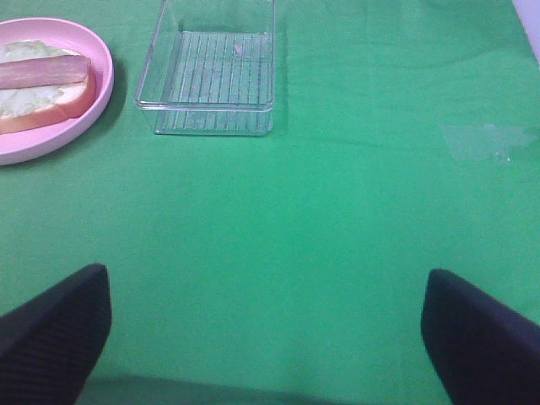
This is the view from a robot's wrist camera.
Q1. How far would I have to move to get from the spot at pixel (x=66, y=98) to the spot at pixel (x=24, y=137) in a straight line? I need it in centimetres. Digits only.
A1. 5.6

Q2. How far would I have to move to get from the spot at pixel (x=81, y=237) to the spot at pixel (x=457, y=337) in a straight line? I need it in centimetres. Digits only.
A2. 33.0

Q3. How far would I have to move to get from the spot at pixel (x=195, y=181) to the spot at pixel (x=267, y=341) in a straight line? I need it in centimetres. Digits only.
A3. 16.0

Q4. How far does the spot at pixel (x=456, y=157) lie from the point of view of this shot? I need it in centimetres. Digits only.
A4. 41.7

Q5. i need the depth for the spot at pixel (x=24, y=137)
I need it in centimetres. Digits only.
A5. 42.2

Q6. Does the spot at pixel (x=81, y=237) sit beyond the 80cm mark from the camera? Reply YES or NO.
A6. NO.

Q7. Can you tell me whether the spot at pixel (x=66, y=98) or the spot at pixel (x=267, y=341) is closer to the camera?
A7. spot at pixel (x=267, y=341)

